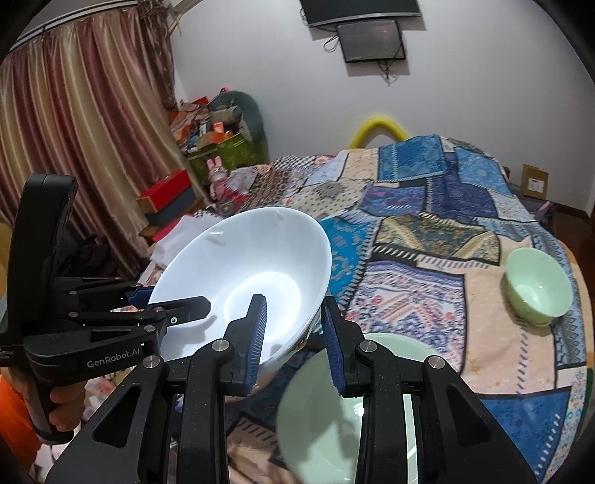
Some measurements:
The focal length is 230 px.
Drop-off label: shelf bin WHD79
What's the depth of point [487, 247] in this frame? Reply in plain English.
The estimated depth of point [487, 247] from the camera is 280 millimeters.
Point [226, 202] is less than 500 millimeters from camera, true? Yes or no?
no
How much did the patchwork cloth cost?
The photo can't tell us what it cost.
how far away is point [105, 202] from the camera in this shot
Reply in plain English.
The camera sees point [105, 202] at a depth of 1146 millimeters.
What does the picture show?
A robotic gripper holds a white bowl above a patchwork-patterned cloth, with a pale green plate and a small green bowl on it, in a room with striped curtains.
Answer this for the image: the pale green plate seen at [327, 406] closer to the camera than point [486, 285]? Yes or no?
yes
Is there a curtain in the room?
Yes, a striped curtain hangs on the left.
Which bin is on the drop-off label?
Shelf bin WHD79
